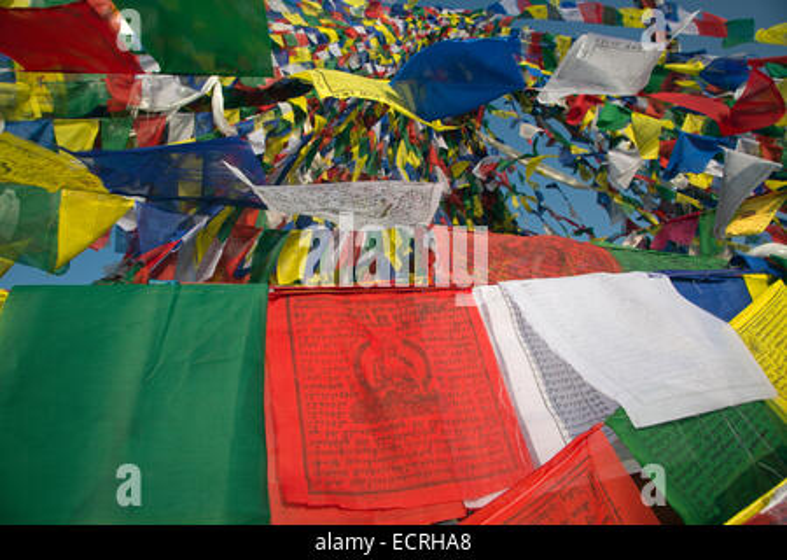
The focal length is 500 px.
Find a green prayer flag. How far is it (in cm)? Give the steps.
Pixel: (658, 259)
Edges: (593, 244), (726, 266)
Size in pixels = sqrt((726 - 593)**2 + (266 - 244)**2) = 135 px
True size ~ 23.3 cm
Distance = focal length * true size / size in pixels = 500 * 23.3 / 135 = 86.3 cm
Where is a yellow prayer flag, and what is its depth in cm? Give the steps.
Pixel: (361, 91)
Edges: (299, 72), (457, 126)
Size in pixels = sqrt((457 - 299)**2 + (126 - 72)**2) = 167 px
True size ~ 24.8 cm
Distance = focal length * true size / size in pixels = 500 * 24.8 / 167 = 74.3 cm
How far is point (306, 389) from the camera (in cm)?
50.2
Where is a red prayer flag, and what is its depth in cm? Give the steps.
Pixel: (389, 398)
Edges: (266, 342), (529, 468)
Size in pixels = sqrt((529 - 266)**2 + (468 - 342)**2) = 292 px
True size ~ 30.2 cm
Distance = focal length * true size / size in pixels = 500 * 30.2 / 292 = 51.7 cm
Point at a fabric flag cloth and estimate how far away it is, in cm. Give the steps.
Pixel: (651, 336)
Edges: (501, 284), (773, 396)
Size in pixels = sqrt((773 - 501)**2 + (396 - 284)**2) = 294 px
True size ~ 36.4 cm
Distance = focal length * true size / size in pixels = 500 * 36.4 / 294 = 61.9 cm
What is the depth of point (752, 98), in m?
0.95
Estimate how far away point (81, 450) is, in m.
0.45
